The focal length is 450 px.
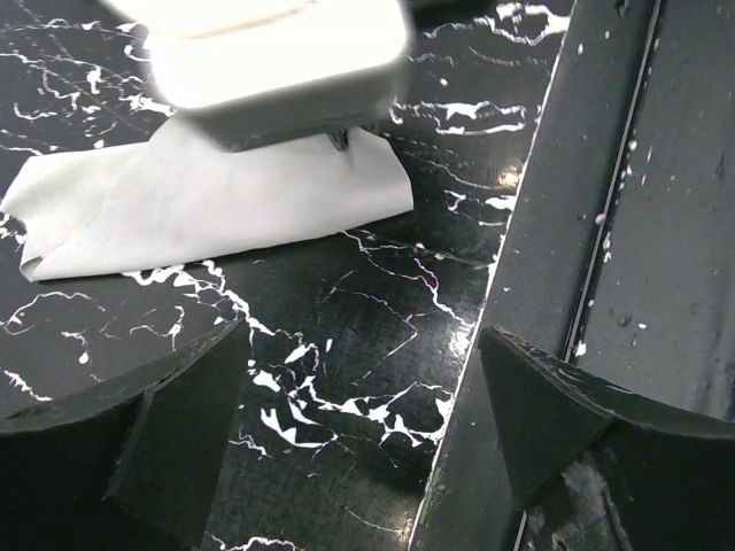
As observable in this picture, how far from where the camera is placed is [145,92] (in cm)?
28.7

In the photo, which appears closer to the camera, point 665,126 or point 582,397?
point 582,397

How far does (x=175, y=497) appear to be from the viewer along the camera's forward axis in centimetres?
9.7

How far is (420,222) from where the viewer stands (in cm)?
22.3

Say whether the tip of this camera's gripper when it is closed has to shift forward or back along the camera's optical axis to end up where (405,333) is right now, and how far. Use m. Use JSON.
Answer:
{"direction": "forward", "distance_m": 0.061}

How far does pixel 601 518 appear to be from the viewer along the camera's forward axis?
73 millimetres

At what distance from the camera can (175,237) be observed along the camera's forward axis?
25.0 cm

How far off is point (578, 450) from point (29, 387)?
0.286 m

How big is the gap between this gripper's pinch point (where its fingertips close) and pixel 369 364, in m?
0.064

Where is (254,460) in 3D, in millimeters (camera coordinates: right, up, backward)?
(-54, -86, -211)

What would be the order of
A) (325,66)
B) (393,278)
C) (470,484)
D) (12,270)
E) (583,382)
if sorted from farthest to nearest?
(12,270) → (393,278) → (470,484) → (583,382) → (325,66)

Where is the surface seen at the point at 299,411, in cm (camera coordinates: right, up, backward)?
(-3.3, -6.2, -21.2)

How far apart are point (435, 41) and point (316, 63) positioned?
21.3cm

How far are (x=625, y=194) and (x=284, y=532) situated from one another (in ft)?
0.713

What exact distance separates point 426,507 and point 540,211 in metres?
0.147

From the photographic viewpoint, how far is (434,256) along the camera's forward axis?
0.711 ft

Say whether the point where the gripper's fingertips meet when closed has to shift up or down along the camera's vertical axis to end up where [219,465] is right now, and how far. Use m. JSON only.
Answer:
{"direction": "down", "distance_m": 0.034}

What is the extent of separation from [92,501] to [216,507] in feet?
0.530

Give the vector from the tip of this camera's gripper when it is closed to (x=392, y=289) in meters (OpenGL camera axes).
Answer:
(0.013, 0.014, -0.068)

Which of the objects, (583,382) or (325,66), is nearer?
(325,66)

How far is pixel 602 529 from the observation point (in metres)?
0.073

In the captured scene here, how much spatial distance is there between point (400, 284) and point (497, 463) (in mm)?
90

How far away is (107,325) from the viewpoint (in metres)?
0.248

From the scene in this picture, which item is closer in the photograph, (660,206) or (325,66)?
(325,66)

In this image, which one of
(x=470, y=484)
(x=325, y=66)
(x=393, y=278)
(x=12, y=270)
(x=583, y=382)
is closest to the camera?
(x=325, y=66)

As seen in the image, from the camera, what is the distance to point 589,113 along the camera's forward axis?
23.4 cm

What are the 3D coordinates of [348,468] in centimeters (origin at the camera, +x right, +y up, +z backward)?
(-0.9, -8.5, -20.0)
